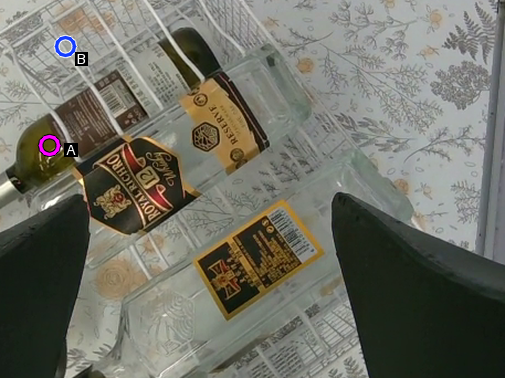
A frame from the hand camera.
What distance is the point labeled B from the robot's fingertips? approximately 439 millimeters
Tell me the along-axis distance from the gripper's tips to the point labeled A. approximately 172 millimeters
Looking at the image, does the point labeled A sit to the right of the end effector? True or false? false
